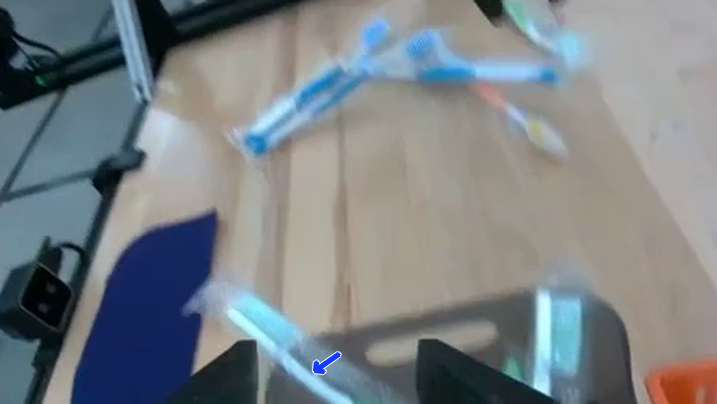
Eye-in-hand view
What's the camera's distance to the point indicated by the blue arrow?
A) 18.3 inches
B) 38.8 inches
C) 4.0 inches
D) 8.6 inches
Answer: D)
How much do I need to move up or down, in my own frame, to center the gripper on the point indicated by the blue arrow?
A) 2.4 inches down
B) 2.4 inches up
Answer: A)
